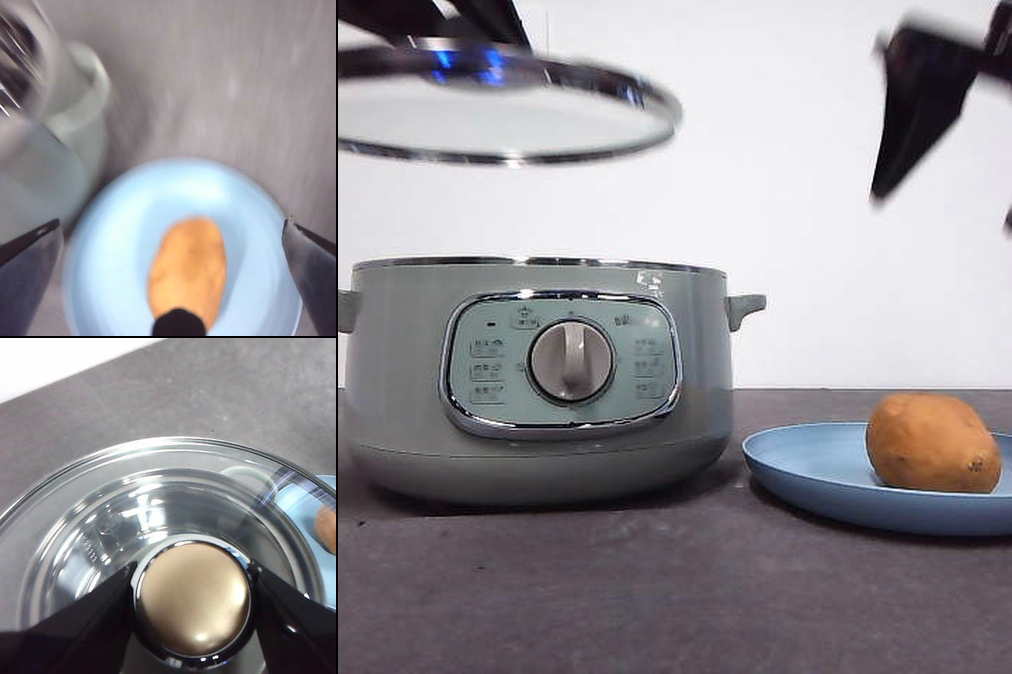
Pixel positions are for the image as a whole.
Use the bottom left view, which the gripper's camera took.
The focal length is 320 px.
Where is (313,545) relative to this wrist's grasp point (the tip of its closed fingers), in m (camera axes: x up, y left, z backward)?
(-0.026, -0.183, -0.278)

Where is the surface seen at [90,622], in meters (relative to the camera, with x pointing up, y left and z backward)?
(-0.030, 0.020, -0.085)

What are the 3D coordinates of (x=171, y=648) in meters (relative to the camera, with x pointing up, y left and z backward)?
(-0.043, -0.001, -0.095)

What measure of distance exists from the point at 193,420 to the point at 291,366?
0.261 meters

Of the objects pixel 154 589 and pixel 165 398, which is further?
pixel 165 398

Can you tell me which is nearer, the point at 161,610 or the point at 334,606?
the point at 161,610

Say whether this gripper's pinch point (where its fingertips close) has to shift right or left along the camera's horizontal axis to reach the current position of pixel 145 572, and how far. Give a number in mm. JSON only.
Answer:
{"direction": "left", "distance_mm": 18}

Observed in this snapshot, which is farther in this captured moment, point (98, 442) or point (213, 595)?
point (98, 442)

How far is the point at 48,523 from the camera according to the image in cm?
17.5

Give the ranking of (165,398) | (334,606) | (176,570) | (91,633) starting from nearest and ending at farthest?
(91,633) < (176,570) < (334,606) < (165,398)

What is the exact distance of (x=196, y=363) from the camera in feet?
2.165

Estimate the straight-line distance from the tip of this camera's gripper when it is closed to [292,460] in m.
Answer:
0.424

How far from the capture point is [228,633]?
0.315ft

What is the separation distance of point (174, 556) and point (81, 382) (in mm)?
616

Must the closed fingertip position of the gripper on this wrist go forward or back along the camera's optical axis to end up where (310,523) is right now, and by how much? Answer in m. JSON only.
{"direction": "forward", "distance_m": 0.287}

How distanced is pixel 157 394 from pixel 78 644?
58.5cm

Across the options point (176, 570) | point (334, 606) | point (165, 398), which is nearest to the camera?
point (176, 570)

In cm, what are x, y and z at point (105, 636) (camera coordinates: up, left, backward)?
(-3.7, 1.8, -9.3)

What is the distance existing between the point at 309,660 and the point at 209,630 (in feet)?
0.102

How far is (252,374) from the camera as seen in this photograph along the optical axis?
0.631 metres

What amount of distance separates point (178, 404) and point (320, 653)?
0.567 m

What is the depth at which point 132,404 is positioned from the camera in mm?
595

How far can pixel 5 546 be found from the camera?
0.547ft

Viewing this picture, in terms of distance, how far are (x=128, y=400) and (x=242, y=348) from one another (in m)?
0.288

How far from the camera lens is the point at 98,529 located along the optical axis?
0.605 feet

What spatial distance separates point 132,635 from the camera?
11.5 cm

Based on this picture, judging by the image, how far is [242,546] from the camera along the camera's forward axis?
0.187m
